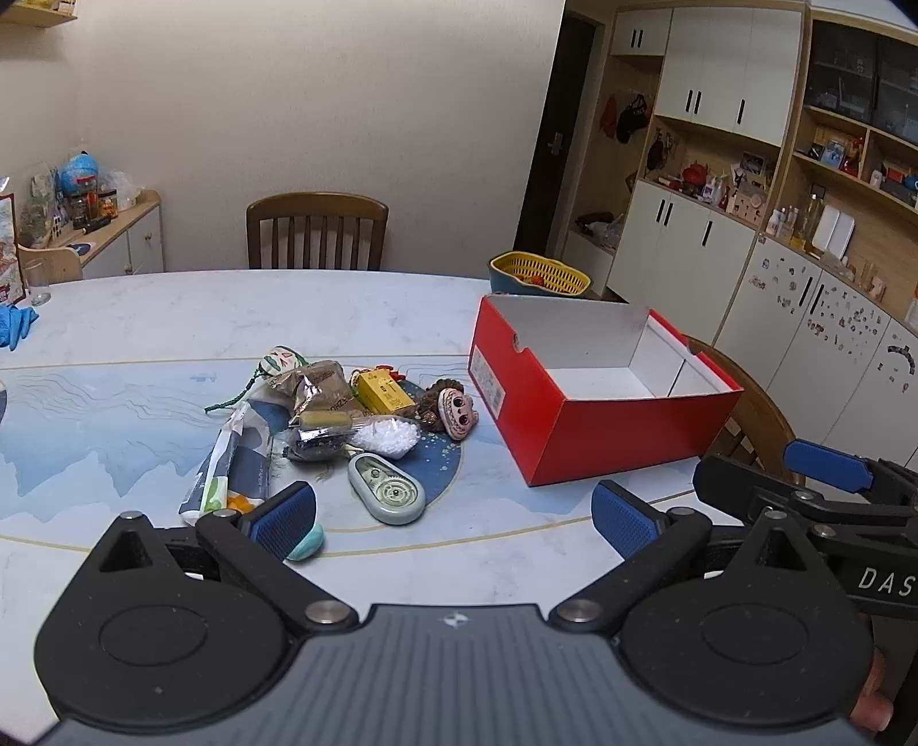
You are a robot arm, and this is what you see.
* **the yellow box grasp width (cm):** 4
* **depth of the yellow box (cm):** 45
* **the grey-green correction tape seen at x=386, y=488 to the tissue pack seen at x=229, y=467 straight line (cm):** 14
